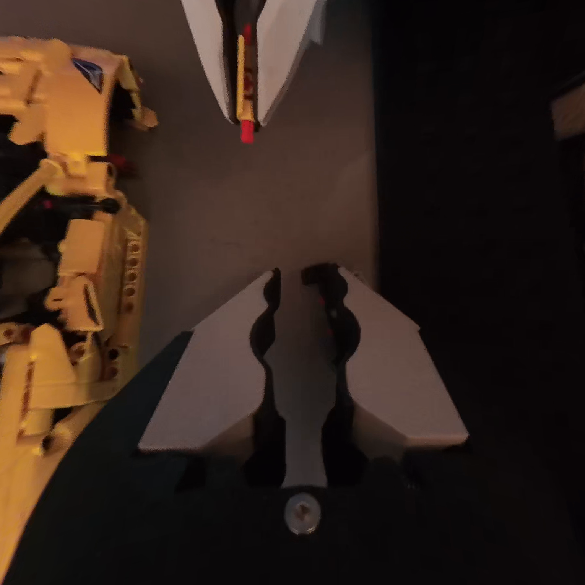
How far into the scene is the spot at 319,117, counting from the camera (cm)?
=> about 19.9 cm
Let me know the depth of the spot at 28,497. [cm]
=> about 10.9 cm
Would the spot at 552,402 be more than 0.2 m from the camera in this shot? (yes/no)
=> no
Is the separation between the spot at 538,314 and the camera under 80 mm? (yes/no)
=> no
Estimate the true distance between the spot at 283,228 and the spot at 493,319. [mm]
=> about 122 mm
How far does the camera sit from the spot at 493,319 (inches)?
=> about 5.8 in
